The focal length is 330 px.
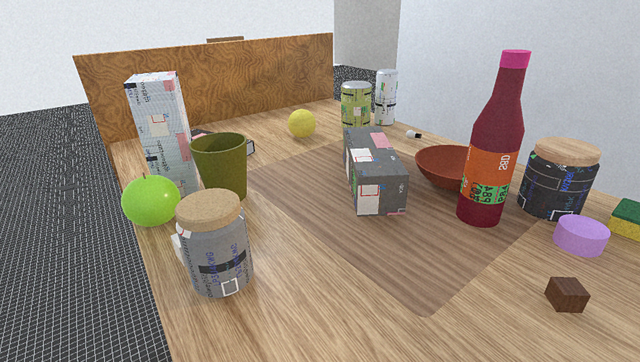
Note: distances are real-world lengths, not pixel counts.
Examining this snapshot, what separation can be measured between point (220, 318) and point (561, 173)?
0.460 meters

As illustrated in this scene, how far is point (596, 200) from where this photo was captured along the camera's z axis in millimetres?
524

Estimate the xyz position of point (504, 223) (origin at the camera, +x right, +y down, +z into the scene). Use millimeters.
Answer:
(265, 61, 477)

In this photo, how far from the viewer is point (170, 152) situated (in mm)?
527

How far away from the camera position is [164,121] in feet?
1.652

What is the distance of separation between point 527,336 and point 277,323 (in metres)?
0.244

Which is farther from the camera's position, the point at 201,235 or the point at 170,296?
the point at 170,296

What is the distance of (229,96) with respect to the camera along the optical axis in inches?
36.11

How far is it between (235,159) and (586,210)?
1.749ft

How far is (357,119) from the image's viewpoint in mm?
806

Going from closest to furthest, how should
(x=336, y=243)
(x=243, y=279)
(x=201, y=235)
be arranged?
1. (x=201, y=235)
2. (x=243, y=279)
3. (x=336, y=243)

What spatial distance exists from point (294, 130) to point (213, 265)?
0.473 metres

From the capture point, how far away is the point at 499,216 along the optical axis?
46.7 cm

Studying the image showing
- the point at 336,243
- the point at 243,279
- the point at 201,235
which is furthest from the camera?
the point at 336,243

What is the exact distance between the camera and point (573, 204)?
17.93 inches

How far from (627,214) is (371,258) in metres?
0.344

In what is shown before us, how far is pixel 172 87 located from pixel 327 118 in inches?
19.49

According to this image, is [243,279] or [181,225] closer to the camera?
[181,225]

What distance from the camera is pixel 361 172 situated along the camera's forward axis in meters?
0.480

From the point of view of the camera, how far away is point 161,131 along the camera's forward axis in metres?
0.509

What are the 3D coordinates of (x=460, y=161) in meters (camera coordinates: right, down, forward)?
(0.263, -0.036, 0.620)

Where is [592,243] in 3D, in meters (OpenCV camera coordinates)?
(0.329, 0.075, 0.402)
